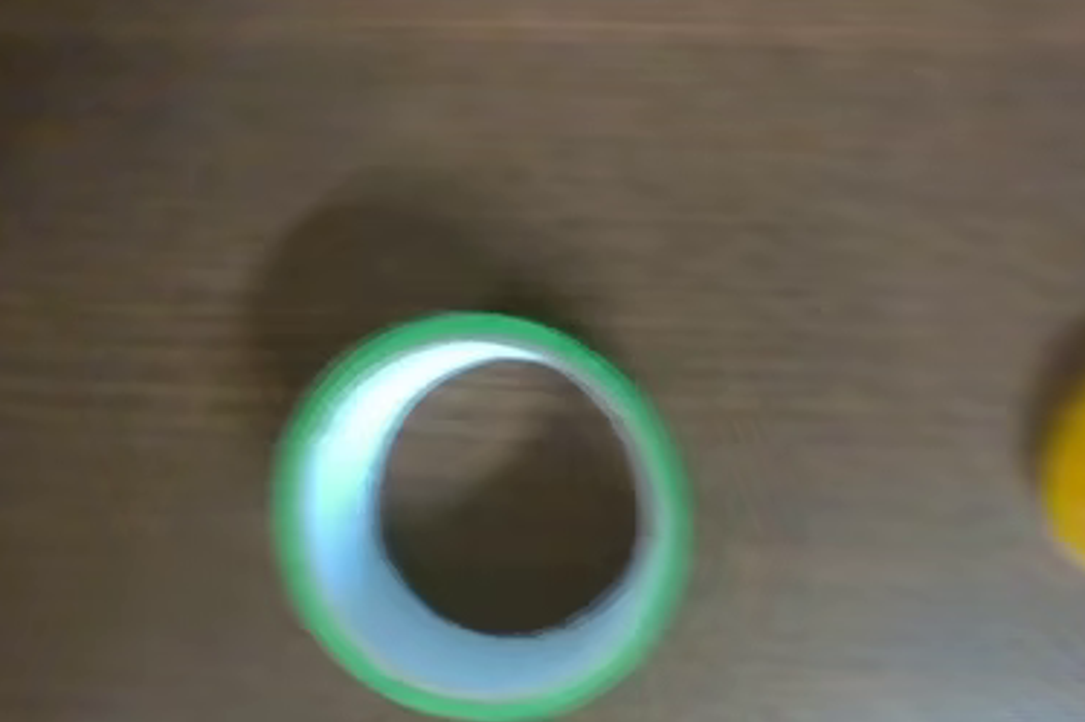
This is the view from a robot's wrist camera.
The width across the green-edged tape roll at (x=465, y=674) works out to 0.091 metres.
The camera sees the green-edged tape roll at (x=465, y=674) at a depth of 0.223 metres.
